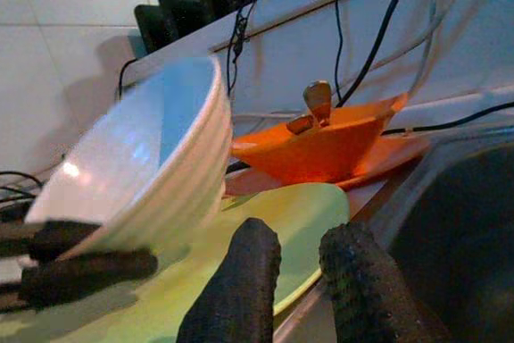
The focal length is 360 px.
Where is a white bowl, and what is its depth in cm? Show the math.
Position in the image: (166, 201)
Edges: (70, 256), (226, 96)
Apparent size = sqrt((226 - 70)^2 + (256 - 96)^2) = 223 px
True size: about 10.8 cm
Distance from the camera = focal length * true size / apparent size = 360 * 10.8 / 223 = 17.4 cm
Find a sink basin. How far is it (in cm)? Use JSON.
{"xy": [471, 230], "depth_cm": 36.0}
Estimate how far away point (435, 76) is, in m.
0.47
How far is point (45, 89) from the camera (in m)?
0.71
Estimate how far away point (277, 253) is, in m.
0.09
